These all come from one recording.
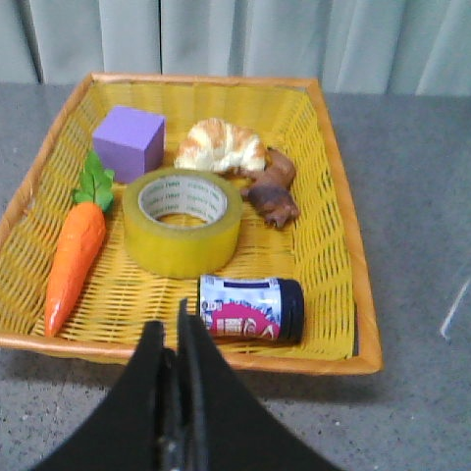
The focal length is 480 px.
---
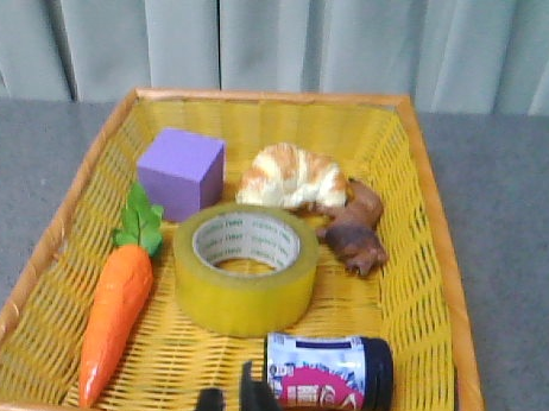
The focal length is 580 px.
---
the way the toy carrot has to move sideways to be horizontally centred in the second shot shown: right.
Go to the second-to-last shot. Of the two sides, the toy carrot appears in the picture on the left.
